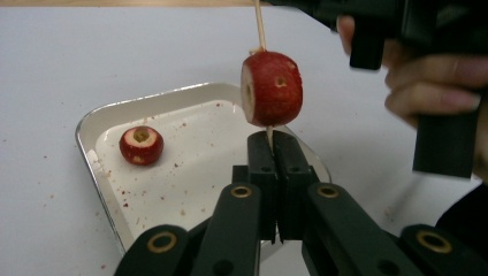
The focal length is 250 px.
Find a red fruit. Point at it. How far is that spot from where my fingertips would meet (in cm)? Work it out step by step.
Where the fingertips would meet: at (265, 154), depth ≈ 11.4 cm
Red fruit: at (272, 91), depth ≈ 7.7 cm
Ahead = object depth − fingertip depth = 7.7 − 11.4 = -3.7 cm
Right of the fingertips ≈ -0.1 cm
Down from the fingertips ≈ -2.2 cm
Straight-line distance = √(ahead² + right² + down²) = √((-3.7)² + (-0.1)² + (-2.2)²) = 4.3 cm
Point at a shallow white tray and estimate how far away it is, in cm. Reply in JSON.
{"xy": [165, 192], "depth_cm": 16.9}
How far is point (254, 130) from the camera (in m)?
0.234
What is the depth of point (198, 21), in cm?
39.4
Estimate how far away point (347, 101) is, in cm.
31.4
